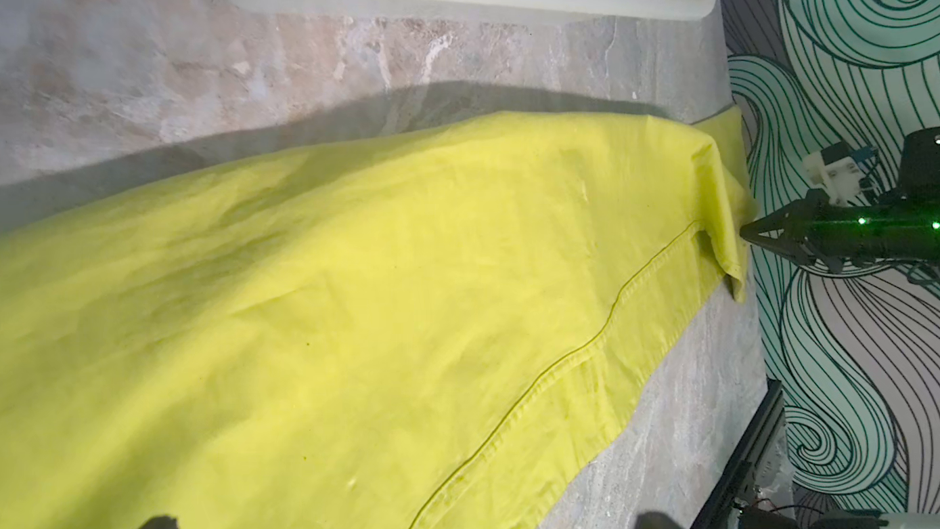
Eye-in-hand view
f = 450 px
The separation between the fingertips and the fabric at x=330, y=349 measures 136 mm.
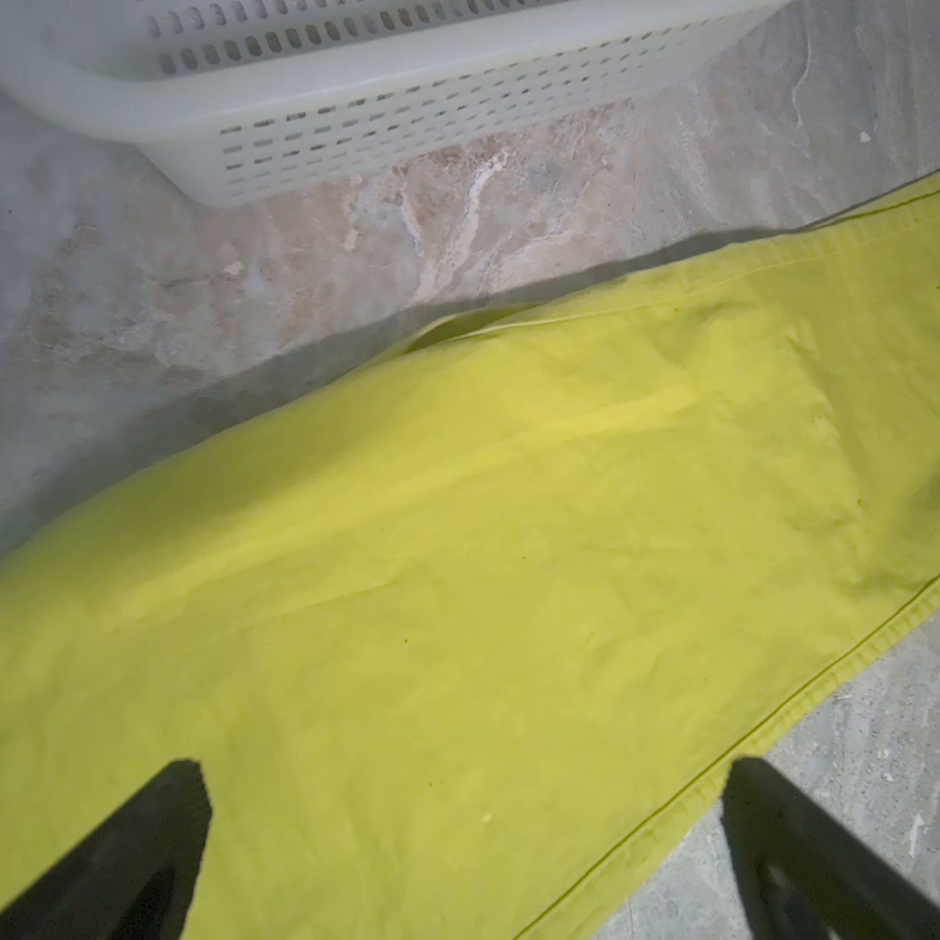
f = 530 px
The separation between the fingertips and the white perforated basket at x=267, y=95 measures 164 mm.
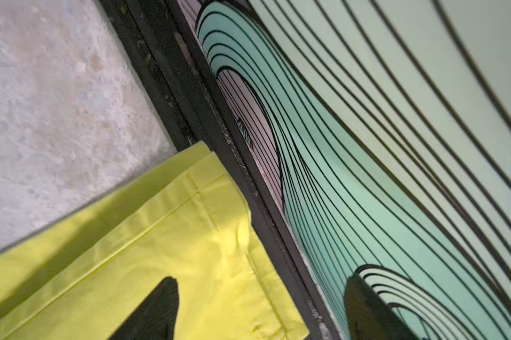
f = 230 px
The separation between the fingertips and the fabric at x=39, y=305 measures 143 mm.
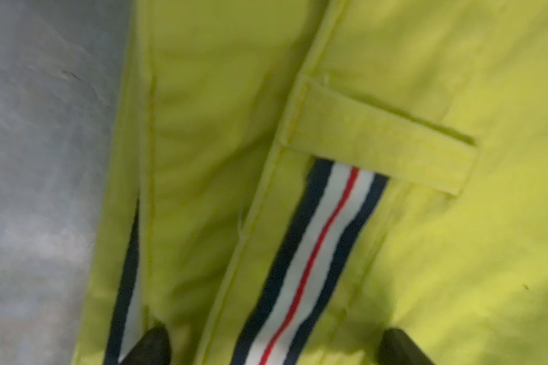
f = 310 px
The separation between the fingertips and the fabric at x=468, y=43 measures 94 mm.
